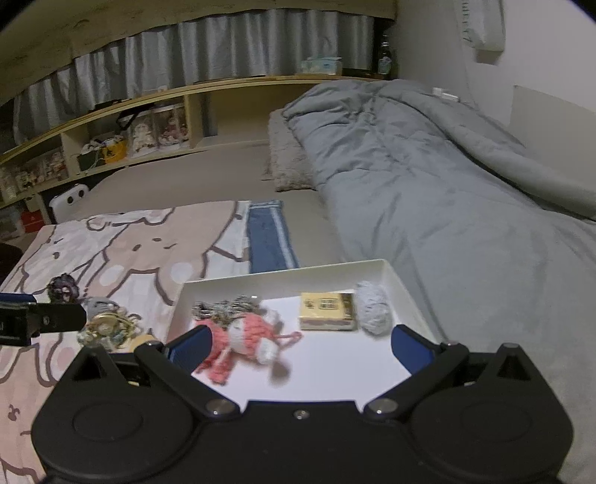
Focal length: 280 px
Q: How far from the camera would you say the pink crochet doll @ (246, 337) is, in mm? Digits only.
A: 309
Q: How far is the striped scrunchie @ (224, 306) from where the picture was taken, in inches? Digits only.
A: 14.3
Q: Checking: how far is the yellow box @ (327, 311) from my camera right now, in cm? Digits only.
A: 36.4
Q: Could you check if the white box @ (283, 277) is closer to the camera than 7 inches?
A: no
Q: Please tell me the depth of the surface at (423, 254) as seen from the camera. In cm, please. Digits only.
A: 36.2
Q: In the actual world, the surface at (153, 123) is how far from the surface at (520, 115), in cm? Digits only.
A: 146.3
